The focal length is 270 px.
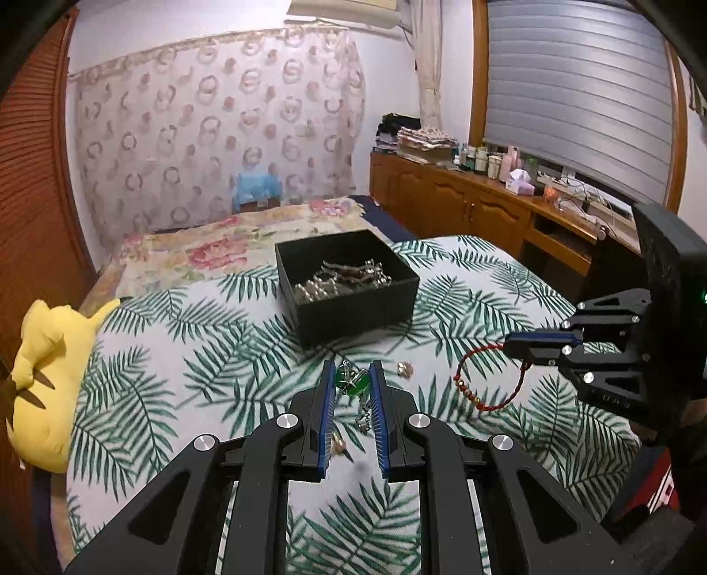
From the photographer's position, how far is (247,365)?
9.64 inches

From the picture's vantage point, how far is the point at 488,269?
16.11 inches

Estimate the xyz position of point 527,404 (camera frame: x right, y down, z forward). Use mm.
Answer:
(171, 101, 212)

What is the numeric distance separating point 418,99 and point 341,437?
2.641 metres

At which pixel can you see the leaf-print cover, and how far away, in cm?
(176, 354), 24.6 cm

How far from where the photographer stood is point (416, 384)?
0.237m

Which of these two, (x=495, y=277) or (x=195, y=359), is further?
(x=495, y=277)

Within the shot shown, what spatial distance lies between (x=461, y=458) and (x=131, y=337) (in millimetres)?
365

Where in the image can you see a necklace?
[352,384]

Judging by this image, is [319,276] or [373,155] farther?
[373,155]

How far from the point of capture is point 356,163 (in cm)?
213.9

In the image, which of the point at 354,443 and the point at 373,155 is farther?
the point at 373,155

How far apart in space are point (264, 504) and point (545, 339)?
0.614ft

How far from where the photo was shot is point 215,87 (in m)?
1.294

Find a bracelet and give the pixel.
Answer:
[484, 382]

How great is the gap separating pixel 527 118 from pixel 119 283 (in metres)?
2.367

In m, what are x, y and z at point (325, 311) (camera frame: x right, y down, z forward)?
(-0.025, 0.009, 0.247)

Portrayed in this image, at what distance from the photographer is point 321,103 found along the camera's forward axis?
5.533 ft

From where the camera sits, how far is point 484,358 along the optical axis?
261 mm

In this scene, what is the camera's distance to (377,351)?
26.8 centimetres
